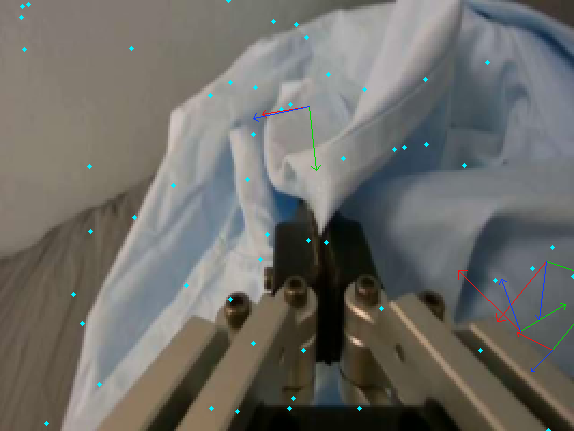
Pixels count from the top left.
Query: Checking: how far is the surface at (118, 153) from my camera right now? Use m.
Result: roughly 0.611 m
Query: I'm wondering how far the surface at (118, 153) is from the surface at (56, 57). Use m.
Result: roughly 0.168 m
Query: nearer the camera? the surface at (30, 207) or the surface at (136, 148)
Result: the surface at (136, 148)
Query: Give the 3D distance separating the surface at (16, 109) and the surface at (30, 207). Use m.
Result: roughly 0.288 m
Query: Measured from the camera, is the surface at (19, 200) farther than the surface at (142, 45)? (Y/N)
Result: Y
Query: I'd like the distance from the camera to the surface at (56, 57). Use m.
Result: roughly 0.480 m
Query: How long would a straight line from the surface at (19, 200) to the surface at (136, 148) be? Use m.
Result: roughly 0.409 m
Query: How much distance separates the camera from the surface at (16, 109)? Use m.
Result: roughly 0.556 m
